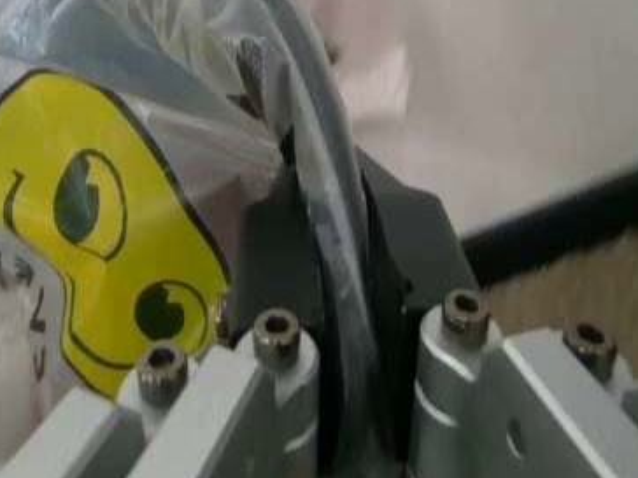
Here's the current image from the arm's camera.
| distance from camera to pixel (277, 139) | 4.7 inches |
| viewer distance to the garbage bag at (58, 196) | 5.3 inches |
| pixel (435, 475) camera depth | 3.8 inches |
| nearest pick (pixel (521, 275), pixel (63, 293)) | Pixel (63, 293) |
